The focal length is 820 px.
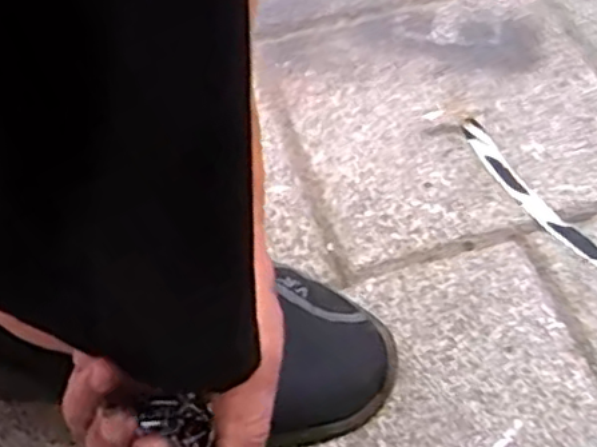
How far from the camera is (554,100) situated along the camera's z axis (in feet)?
1.964

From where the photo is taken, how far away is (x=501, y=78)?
61.3 cm

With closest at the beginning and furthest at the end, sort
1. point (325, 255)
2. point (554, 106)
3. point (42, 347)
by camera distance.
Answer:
point (42, 347) → point (325, 255) → point (554, 106)

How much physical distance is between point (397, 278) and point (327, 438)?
0.116 m

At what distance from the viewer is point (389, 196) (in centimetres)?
55.3

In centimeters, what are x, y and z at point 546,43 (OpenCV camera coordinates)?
(19.5, -14.2, 63.6)

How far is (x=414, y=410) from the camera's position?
45.9 centimetres

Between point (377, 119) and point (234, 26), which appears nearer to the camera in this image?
point (234, 26)

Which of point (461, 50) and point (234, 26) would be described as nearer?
point (234, 26)

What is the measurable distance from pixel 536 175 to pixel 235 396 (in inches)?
11.74

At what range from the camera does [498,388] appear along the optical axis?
463 mm

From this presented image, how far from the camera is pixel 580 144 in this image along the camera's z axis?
575mm

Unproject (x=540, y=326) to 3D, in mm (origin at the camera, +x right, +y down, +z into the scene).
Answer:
(145, 61, 486)

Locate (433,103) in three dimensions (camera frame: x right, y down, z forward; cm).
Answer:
(10.0, -8.9, 60.3)

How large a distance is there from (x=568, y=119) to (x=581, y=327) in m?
0.175

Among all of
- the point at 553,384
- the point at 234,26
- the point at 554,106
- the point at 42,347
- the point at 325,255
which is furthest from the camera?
the point at 554,106

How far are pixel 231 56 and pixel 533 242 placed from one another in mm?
346

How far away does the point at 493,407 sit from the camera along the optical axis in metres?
0.456

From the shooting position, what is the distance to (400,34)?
0.664m

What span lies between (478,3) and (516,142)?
154 millimetres

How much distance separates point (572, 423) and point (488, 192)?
167 millimetres

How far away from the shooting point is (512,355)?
475mm

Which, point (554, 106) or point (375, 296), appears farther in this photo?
point (554, 106)
